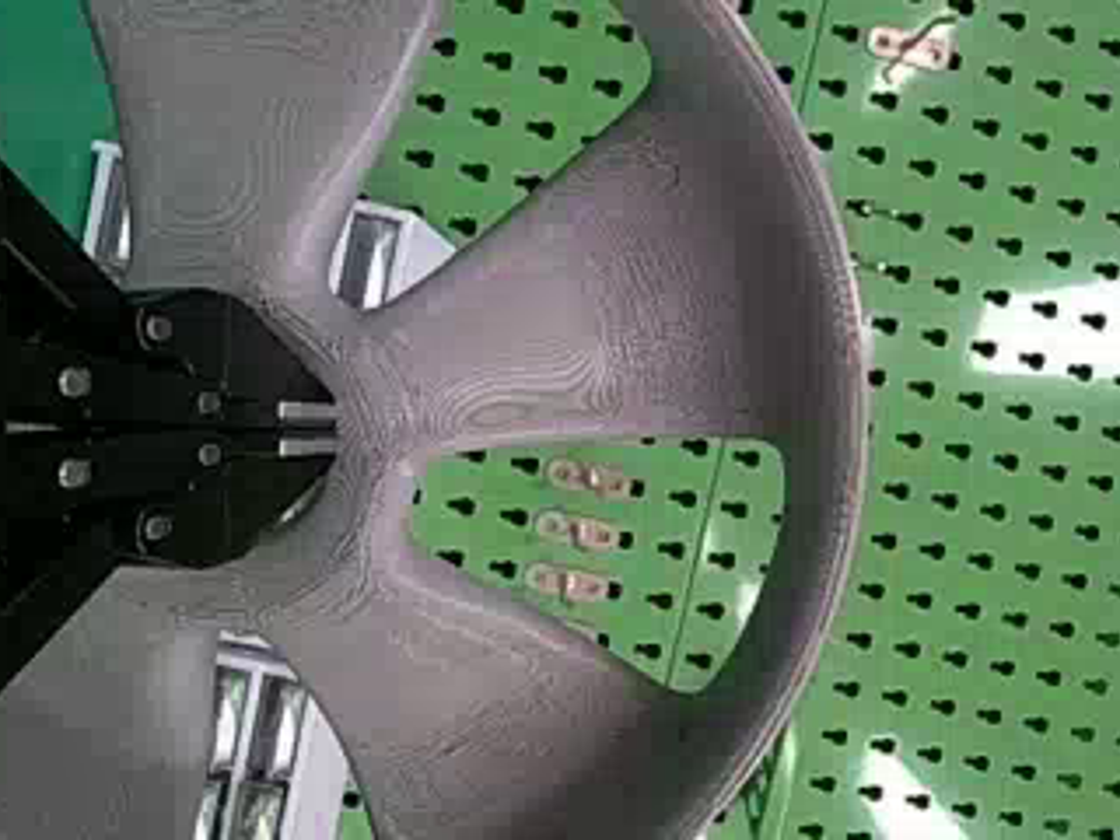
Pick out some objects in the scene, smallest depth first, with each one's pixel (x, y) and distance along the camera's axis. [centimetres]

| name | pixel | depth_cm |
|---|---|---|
| white light fixture | [285, 775] | 54.1 |
| small metal bracket | [922, 50] | 68.3 |
| small metal bracket | [568, 474] | 69.6 |
| small metal bracket | [586, 533] | 70.0 |
| small metal bracket | [551, 579] | 70.1 |

